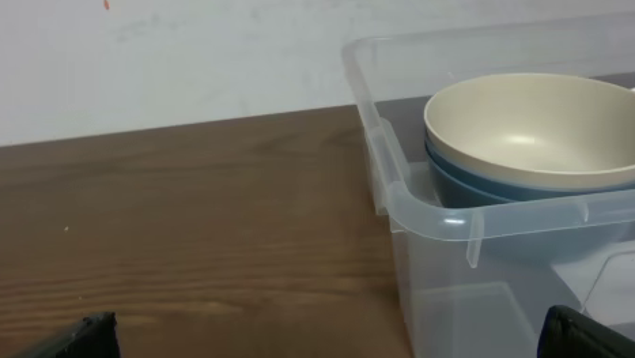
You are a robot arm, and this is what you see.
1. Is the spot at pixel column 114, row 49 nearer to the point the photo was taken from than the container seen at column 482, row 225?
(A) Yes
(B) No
B
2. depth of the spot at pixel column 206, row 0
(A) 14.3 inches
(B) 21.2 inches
B
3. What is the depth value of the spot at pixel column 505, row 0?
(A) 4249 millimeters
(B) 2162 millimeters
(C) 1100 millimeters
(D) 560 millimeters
D
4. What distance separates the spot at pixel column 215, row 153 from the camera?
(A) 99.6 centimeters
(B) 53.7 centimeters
B
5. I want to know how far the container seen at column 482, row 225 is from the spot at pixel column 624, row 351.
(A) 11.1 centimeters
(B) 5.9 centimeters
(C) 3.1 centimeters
A
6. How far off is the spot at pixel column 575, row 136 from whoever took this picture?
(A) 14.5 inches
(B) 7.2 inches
A
